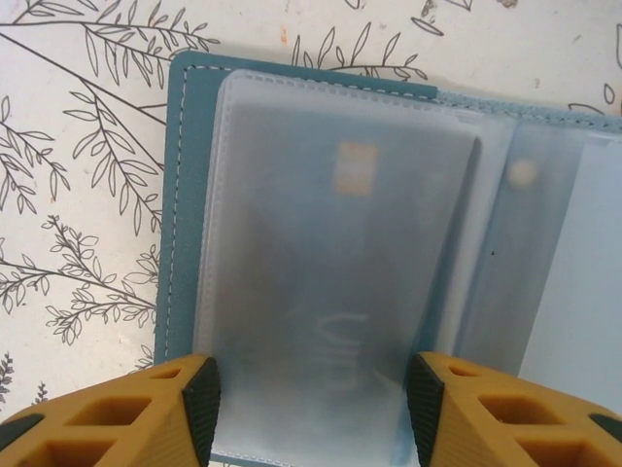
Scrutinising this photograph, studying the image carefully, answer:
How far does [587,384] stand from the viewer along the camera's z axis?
9.6 cm

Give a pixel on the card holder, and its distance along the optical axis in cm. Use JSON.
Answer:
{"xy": [190, 195], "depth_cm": 9.2}

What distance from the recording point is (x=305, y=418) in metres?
0.100

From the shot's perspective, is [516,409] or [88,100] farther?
[88,100]

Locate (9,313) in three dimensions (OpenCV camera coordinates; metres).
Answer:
(-0.084, 0.022, 0.105)

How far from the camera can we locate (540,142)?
0.087 meters

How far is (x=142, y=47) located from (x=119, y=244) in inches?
1.93

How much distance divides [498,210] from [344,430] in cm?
6.8

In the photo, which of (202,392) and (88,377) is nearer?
(202,392)

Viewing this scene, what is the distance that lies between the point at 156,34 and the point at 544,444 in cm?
11.1

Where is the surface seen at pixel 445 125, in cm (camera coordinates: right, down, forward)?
(2.9, -2.4, 8.4)

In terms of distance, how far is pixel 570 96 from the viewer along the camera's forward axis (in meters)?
0.085

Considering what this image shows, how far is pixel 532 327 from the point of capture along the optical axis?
0.094 m

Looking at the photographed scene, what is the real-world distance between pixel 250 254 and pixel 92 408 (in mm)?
43

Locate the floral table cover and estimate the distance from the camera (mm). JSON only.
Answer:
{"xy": [78, 195], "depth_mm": 98}

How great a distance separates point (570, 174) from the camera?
8.8 centimetres

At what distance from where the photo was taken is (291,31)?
0.087m

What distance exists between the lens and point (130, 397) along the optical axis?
0.070 m
